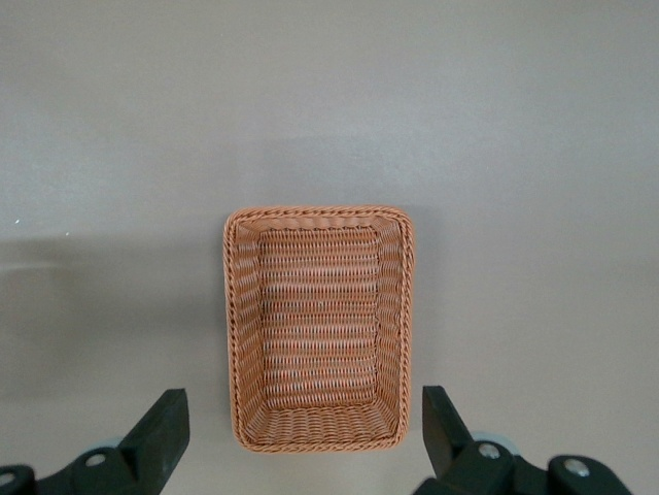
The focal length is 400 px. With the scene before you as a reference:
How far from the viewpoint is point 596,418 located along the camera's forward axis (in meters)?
0.61

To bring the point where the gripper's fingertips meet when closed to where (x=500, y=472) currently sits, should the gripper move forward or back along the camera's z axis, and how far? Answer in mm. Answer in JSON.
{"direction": "back", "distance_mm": 68}

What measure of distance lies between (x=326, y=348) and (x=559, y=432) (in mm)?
385

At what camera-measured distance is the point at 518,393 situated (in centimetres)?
59.8

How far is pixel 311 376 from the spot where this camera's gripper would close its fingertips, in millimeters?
437

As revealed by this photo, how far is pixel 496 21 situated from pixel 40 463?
0.91 meters

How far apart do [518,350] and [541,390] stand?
2.96 inches

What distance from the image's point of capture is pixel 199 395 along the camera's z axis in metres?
0.59

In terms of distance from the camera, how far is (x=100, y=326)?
56.9 cm

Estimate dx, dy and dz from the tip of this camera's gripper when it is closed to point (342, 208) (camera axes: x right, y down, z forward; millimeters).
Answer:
(24, -110, 340)

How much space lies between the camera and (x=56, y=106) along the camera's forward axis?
52.7 cm

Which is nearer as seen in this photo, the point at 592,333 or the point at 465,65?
the point at 465,65

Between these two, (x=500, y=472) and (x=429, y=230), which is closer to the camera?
(x=500, y=472)

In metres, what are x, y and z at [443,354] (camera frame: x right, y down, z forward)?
(0.164, 0.155, 0.587)

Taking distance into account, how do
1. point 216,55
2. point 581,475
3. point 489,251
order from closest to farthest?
point 581,475 < point 216,55 < point 489,251

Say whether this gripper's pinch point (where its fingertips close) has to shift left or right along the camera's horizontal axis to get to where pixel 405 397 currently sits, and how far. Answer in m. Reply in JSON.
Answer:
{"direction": "right", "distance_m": 0.108}

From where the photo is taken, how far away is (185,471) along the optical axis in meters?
0.60

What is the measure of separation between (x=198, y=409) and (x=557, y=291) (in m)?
0.56

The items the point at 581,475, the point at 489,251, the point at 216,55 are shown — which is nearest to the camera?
the point at 581,475

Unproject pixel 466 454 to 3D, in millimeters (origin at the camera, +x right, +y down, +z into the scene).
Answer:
(36, 54, 105)

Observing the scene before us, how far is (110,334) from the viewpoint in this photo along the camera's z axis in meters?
0.57

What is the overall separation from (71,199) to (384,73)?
46.1 centimetres

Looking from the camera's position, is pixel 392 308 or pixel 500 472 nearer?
pixel 500 472

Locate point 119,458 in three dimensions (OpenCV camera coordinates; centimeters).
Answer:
(-5.7, 5.6, 10.5)

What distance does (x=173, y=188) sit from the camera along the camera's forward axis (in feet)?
1.79

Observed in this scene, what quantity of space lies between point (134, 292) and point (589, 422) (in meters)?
0.71

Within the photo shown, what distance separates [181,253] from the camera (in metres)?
0.56
